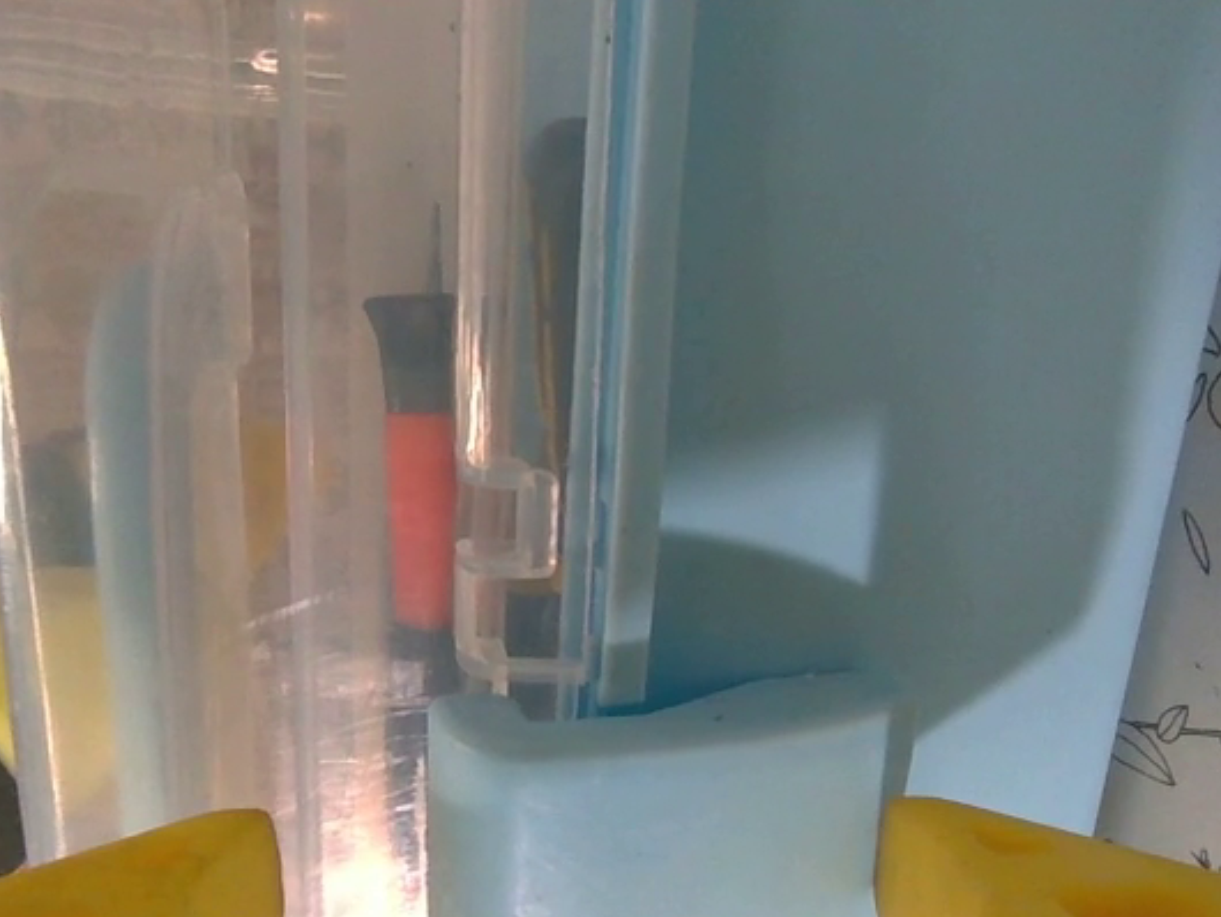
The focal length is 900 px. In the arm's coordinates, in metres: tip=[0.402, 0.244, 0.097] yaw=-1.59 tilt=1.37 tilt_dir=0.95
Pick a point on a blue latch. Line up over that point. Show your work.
Blue latch: at (669, 874)
Spot straight below the gripper: (1071, 807)
Gap right in the image ≈ 0.012 m, after correcting for the viewing angle (in raw pixels, the point is left of the landing spot)
Gap up in the image ≈ 0.000 m
Image right, in the arm's axes = (cos(yaw), sin(yaw)) = (cos(-1.59), sin(-1.59)) = (-0.019, -1.000)
Image up, in the arm's axes = (-sin(yaw), cos(yaw)) = (1.000, -0.019)
Move = gap right · image right + gap up · image up = 0.012 · (-0.019, -1.000) + 0.000 · (1.000, -0.019) = (0.000, -0.012) m
Target = tip + move = (0.402, 0.244) + (0.000, -0.012) = (0.402, 0.232) m
Length of the move = √(0.000² + (-0.012)²) = 0.012 m
Lined up already (within 0.02 m)? 0.012 < 0.02, so yes
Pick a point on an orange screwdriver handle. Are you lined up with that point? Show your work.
Orange screwdriver handle: at (413, 508)
Spot straight below the gripper: (1071, 807)
Gap right in the image ≈ 0.002 m
Gap up in the image ≈ 0.035 m
Image right, in the arm's axes = (cos(yaw), sin(yaw)) = (cos(-1.59), sin(-1.59)) = (-0.019, -1.000)
Image up, in the arm's axes = (-sin(yaw), cos(yaw)) = (1.000, -0.019)
Move = gap right · image right + gap up · image up = 0.002 · (-0.019, -1.000) + 0.035 · (1.000, -0.019) = (0.035, -0.003) m
Target = tip + move = (0.402, 0.244) + (0.035, -0.003) = (0.437, 0.241) m
Length of the move = √(0.035² + (-0.003)²) = 0.035 m
Lined up (within 0.02 m)? 0.035 ≥ 0.02, so no
